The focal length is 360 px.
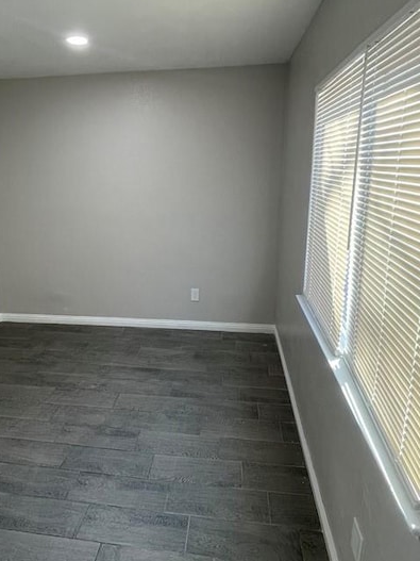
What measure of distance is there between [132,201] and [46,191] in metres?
0.90

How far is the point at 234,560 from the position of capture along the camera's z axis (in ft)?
5.30

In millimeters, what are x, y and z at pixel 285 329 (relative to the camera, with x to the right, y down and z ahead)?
(603, 386, 3051)

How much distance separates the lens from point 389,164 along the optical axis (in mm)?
1125

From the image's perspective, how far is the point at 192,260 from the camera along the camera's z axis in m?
3.58

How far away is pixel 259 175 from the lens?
10.9ft

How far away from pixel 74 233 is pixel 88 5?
87.3 inches

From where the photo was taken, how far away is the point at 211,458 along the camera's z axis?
215 cm

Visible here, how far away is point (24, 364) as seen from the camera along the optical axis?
120 inches

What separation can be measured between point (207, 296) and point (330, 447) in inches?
84.8

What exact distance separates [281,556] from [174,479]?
2.01 ft

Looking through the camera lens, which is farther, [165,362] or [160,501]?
[165,362]

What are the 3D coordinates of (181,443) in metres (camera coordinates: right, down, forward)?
(-0.19, 0.97, 2.25)

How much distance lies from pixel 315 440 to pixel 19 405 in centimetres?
199

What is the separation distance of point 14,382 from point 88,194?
5.98 ft

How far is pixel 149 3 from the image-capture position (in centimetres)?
173

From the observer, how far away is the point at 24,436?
2.25 m

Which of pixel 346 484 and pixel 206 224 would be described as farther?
pixel 206 224

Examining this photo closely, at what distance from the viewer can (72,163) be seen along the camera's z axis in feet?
11.0

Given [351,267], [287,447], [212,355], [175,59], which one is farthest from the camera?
[212,355]

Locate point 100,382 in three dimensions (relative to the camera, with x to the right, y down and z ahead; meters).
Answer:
(-0.87, 0.79, 2.83)

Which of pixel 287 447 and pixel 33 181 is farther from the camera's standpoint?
pixel 33 181

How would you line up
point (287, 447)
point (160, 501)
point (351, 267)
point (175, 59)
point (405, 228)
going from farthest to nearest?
point (175, 59) → point (287, 447) → point (160, 501) → point (351, 267) → point (405, 228)
